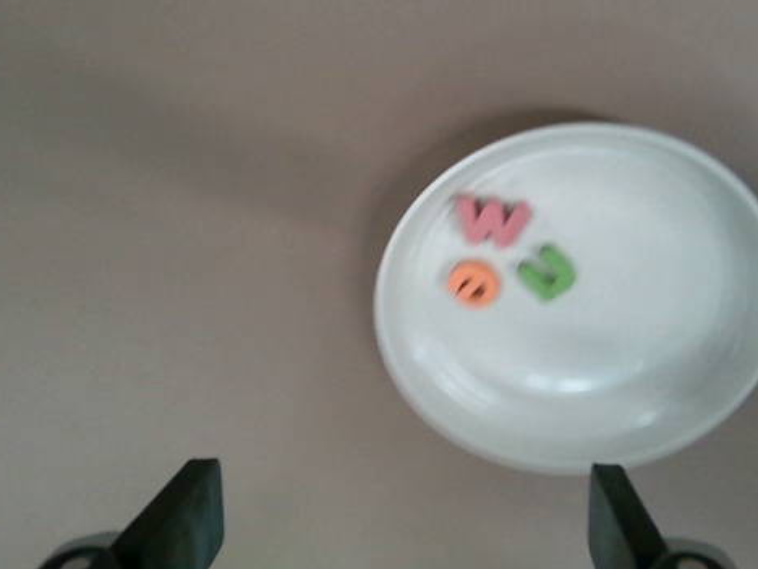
Operator: Distance from the end of the fingers to the beige plate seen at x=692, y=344, please. Reply in plain English.
Robot: The beige plate sits 21.4 centimeters from the gripper's fingertips.
